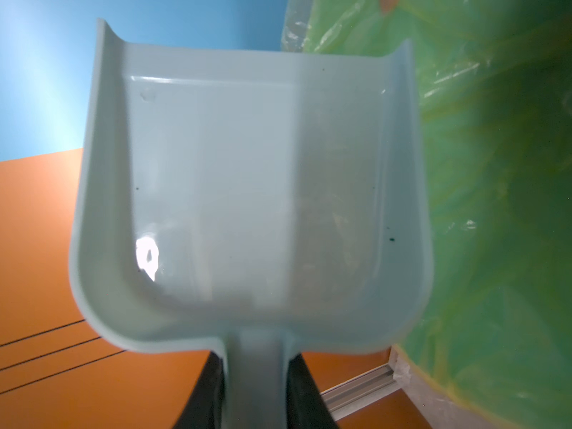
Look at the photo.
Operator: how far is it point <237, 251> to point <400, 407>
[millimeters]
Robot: 704
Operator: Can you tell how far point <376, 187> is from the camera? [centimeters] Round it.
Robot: 11
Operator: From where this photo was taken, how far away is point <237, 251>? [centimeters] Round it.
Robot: 10
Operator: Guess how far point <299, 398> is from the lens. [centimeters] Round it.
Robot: 7
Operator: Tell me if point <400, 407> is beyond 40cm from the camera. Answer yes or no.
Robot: yes
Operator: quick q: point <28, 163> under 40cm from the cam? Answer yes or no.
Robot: yes
